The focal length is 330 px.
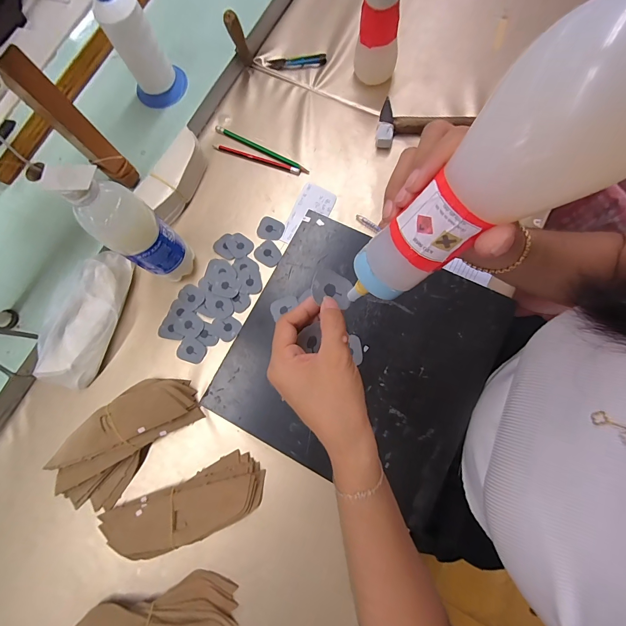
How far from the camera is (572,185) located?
152mm

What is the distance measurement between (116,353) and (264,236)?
26.6 centimetres

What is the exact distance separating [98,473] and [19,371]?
0.181 m

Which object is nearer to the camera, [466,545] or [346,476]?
[346,476]

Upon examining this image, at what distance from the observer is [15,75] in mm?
313

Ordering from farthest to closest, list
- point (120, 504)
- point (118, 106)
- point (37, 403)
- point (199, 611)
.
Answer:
point (118, 106) → point (37, 403) → point (120, 504) → point (199, 611)

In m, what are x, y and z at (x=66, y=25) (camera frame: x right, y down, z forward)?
(-0.393, -0.457, 0.523)

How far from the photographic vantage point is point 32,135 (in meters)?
0.491

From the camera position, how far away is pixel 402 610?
0.802 feet

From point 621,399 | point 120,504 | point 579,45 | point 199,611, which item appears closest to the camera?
point 579,45

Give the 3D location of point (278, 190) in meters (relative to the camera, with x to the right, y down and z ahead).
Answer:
(-0.052, -0.186, 0.501)

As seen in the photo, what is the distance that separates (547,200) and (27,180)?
66.7cm

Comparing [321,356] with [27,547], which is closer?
[321,356]

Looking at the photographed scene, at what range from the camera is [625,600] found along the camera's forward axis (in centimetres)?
16.6

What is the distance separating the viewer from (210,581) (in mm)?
392

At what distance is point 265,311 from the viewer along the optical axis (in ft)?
1.450

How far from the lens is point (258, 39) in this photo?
24.58 inches

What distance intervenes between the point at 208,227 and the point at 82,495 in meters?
0.391

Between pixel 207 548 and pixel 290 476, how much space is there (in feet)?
0.404

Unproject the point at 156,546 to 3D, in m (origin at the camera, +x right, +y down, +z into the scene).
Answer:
(-0.185, 0.278, 0.391)

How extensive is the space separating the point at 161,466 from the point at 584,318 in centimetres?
47.8

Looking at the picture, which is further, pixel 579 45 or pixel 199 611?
pixel 199 611

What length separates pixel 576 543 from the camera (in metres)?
0.194
